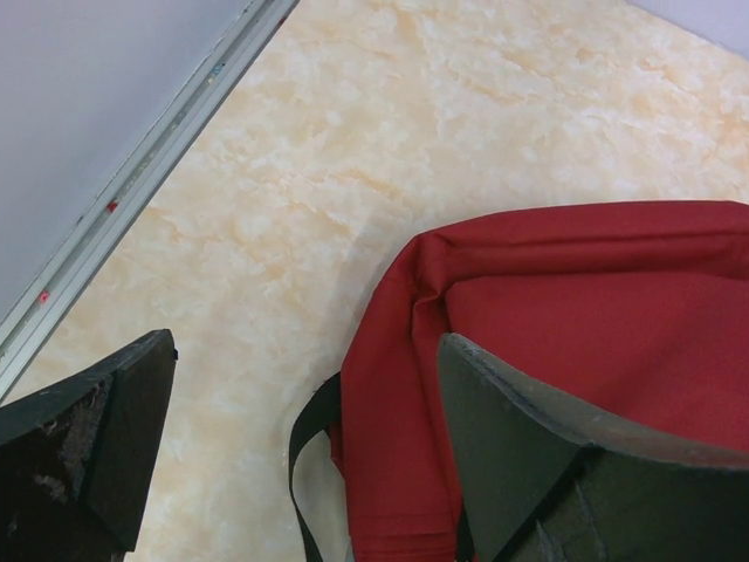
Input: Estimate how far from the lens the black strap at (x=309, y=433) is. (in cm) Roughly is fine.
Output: 35 centimetres
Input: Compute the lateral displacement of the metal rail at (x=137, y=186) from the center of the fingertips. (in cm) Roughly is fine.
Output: 14 centimetres left
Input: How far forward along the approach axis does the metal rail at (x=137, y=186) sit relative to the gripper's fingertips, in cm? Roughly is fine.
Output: 26 centimetres
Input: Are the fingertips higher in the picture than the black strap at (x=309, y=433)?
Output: yes
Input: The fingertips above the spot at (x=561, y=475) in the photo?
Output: yes
